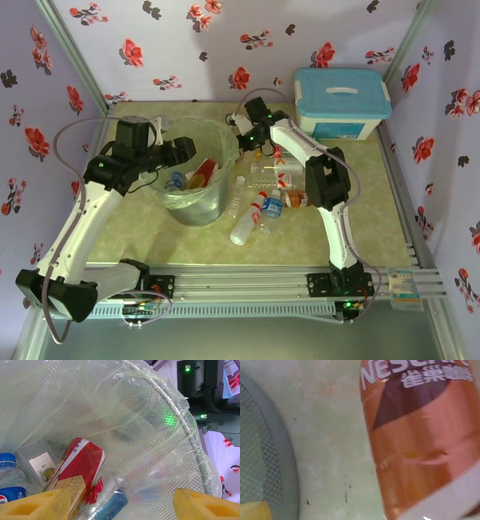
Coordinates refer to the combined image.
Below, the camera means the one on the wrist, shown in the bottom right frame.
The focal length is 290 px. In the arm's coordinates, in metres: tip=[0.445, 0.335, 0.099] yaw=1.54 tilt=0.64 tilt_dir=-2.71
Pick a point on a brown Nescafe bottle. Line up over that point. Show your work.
Brown Nescafe bottle: at (426, 407)
Where the gripper would land: (414, 501)
Gap right in the image ≈ 0.005 m
Gap up in the image ≈ 0.036 m
Image right, in the arm's axes = (cos(yaw), sin(yaw)) = (cos(1.54), sin(1.54)) = (0.031, 1.000)
Image up, in the arm's axes = (-sin(yaw), cos(yaw)) = (-1.000, 0.031)
Move = gap right × image right + gap up × image up = 0.005 × (0.031, 1.000) + 0.036 × (-1.000, 0.031) = (-0.036, 0.006) m
Target = tip + move = (0.445, 0.335) + (-0.036, 0.006) = (0.409, 0.341) m
Distance to move = √((-0.036)² + 0.006²) = 0.036 m
Already lined up (within 0.02 m)? 0.036 ≥ 0.02, so no
